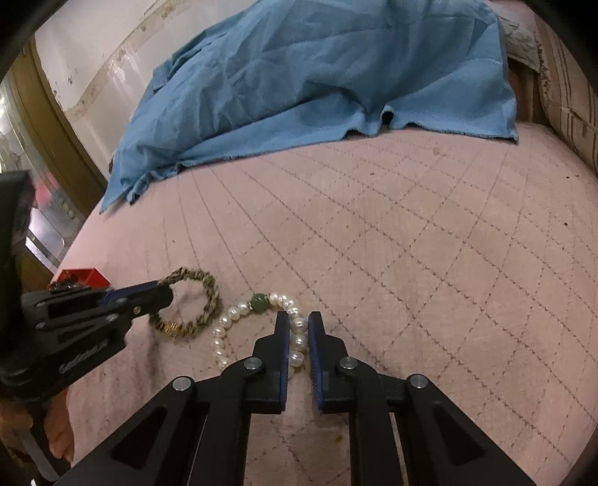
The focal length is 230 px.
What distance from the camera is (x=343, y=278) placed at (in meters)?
0.148

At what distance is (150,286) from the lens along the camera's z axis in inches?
5.77

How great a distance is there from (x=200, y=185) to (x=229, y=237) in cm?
17.0

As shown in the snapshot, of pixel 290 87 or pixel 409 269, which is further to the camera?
pixel 290 87

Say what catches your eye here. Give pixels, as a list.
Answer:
- pearl bracelet [230, 312]
- red box [95, 278]
- braided bracelet [211, 299]

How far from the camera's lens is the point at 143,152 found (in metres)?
0.427

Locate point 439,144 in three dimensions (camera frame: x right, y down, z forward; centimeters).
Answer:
(17.5, -13.6, 21.2)

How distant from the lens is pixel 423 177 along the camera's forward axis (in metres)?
0.184

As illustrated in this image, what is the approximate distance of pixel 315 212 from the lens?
0.198 meters

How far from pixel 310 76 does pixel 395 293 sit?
0.326 m

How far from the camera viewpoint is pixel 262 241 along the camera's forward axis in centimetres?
19.6

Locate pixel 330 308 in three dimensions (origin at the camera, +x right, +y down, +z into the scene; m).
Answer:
(0.022, 0.032, 0.138)

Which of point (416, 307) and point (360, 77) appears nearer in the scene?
point (416, 307)

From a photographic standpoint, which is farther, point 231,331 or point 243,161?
point 243,161

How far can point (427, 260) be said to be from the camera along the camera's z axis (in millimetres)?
133

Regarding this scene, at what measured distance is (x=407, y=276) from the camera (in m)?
0.132

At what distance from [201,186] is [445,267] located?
0.337 meters

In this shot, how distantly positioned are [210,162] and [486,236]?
437 millimetres
